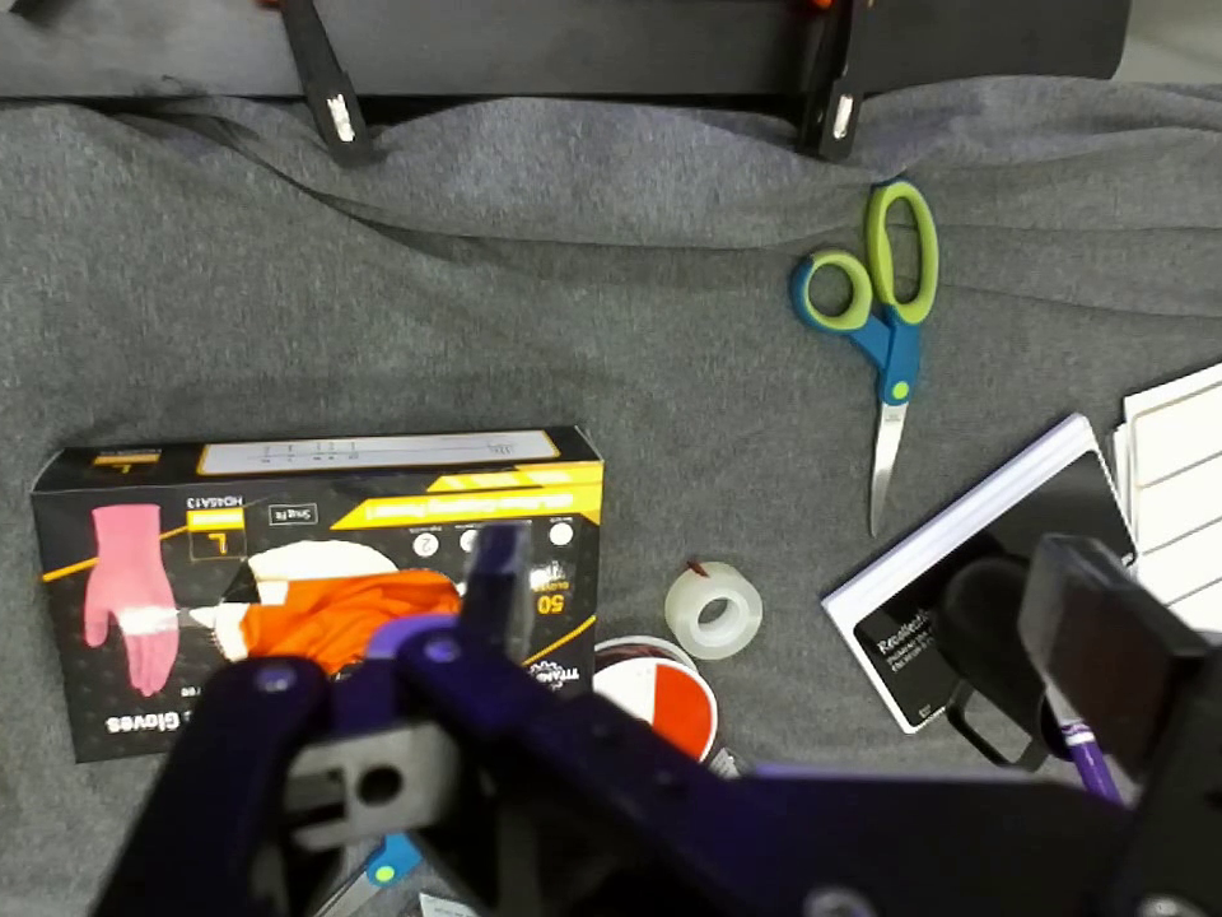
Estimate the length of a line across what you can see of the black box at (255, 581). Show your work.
Actual size ≈ 24.1 cm
Edges: (47, 609), (599, 535)
Apparent size = √((599 − 47)² + (609 − 535)²) = 557 px
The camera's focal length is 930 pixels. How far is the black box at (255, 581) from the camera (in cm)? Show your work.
Depth = focal length × actual size ÷ apparent size = 930 × 24.1 ÷ 557 = 40.2 cm
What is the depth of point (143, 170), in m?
0.402
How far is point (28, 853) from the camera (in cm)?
47.8
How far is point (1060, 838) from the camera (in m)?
0.087
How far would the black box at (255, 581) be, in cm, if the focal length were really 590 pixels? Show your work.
Depth = focal length × actual size ÷ apparent size = 590 × 24.1 ÷ 557 = 25.5 cm
